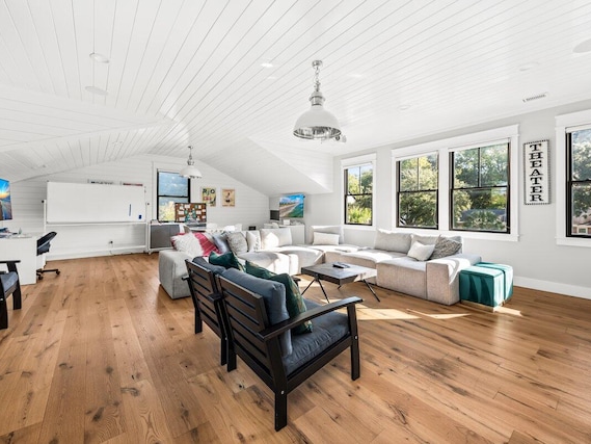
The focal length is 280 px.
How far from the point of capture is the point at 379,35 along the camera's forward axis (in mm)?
2281

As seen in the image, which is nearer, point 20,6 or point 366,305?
point 20,6

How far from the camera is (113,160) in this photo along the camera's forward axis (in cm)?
716

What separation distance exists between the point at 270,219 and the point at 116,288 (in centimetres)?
536

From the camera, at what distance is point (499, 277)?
3.26 m

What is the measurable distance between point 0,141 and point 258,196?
676 cm

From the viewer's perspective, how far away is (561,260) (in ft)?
12.2

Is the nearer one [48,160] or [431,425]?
[431,425]

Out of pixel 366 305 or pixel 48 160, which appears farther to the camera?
pixel 48 160

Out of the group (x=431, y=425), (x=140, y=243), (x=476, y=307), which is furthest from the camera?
(x=140, y=243)

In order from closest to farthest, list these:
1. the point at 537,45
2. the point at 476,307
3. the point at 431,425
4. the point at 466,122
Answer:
1. the point at 431,425
2. the point at 537,45
3. the point at 476,307
4. the point at 466,122

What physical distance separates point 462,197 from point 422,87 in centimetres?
235

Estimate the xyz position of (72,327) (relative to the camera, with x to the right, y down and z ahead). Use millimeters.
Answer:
(-2237, 1054, 2946)

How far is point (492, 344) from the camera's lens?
245 cm

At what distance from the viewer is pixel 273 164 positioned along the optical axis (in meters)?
6.76

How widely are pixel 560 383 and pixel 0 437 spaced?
3344mm

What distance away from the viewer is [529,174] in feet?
13.0

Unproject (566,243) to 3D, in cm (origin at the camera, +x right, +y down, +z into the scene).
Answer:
(360, 29, 365)

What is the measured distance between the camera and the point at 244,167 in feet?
25.2

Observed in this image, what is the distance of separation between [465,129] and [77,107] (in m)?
5.46

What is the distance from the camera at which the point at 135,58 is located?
8.40 feet

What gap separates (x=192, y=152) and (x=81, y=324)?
525 centimetres

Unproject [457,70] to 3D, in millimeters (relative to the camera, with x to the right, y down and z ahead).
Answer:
(1656, -1546, 2848)
